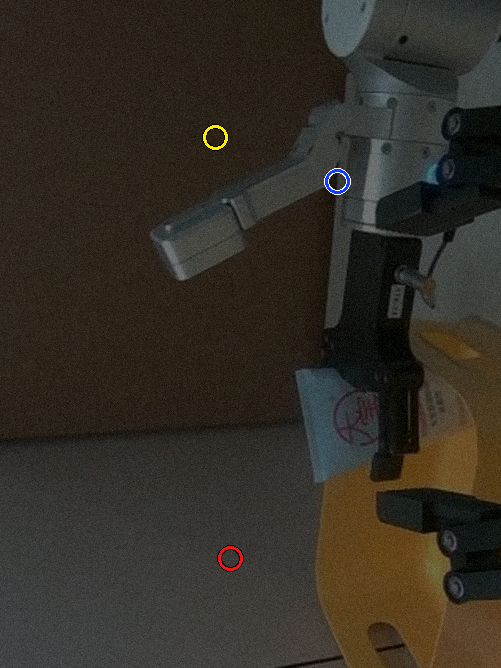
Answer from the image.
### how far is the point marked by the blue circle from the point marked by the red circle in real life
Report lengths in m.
0.490 meters

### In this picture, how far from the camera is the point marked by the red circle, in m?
0.647 meters

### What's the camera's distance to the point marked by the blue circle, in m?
0.821 meters

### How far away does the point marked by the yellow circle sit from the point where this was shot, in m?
0.764 meters

